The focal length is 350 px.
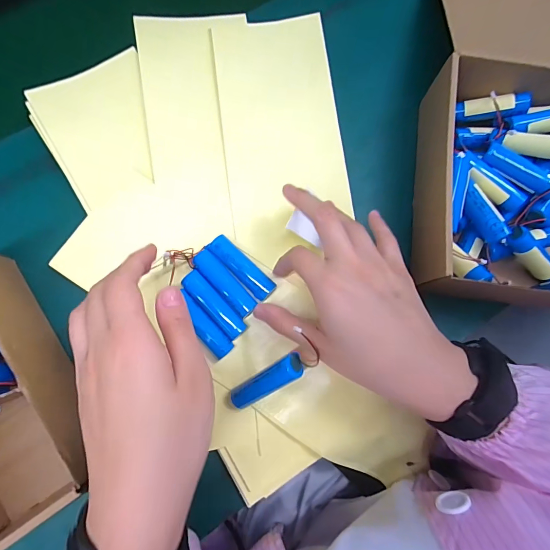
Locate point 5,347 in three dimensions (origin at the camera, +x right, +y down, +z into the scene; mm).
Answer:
(-182, 49, 232)

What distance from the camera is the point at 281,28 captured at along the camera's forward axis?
13.59 inches

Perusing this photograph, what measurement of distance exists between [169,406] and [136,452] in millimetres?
26

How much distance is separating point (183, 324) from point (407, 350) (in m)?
0.14

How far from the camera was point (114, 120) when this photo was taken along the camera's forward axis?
0.32 m

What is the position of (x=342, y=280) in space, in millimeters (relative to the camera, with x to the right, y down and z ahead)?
(44, 4, 228)

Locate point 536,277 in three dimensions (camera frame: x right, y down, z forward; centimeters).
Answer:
(24.0, 0.2, 31.7)

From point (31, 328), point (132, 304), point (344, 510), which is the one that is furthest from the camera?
point (344, 510)

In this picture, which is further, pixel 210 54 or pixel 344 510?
pixel 210 54

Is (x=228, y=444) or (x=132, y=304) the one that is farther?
(x=228, y=444)

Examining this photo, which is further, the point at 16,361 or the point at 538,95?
the point at 538,95

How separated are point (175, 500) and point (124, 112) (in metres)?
0.32

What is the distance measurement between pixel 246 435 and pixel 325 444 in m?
0.07

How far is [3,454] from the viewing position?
0.28 meters

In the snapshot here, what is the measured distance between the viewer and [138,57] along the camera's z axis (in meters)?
0.33

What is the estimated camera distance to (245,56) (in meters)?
0.34

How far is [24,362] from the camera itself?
0.24 metres

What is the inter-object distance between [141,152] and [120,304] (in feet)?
0.61

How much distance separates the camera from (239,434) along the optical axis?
0.28 meters

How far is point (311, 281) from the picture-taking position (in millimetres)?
237

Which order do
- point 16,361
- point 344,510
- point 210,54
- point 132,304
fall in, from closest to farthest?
point 132,304 → point 16,361 → point 344,510 → point 210,54

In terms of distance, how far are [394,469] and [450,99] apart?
12.62 inches

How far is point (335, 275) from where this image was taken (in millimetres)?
230
